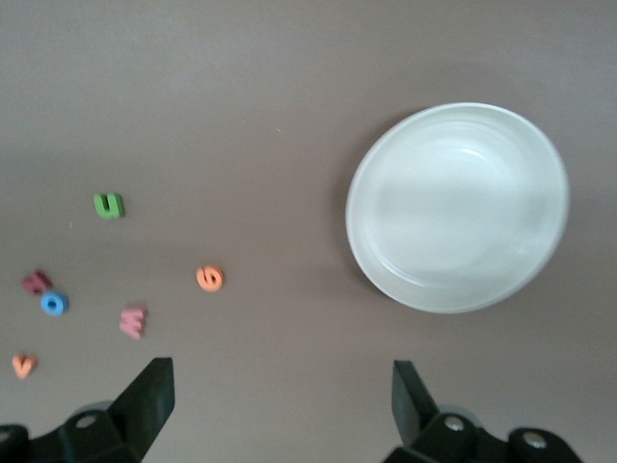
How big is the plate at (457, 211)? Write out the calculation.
Real span ≈ 20.0 cm
Edges: (355, 258), (559, 156)
Span in pixels = √((559 − 355)² + (258 − 156)²) = 228 px
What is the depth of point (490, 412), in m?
0.438
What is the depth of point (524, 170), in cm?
34.0
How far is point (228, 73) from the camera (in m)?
0.336
